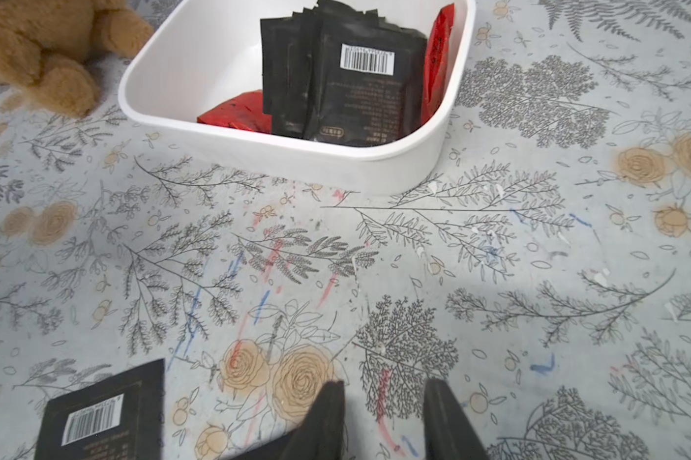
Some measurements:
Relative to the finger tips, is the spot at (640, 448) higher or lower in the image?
lower

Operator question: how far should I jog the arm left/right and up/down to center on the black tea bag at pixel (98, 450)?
0.168m to the left / 0.116m down

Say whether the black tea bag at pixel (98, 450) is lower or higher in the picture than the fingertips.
lower

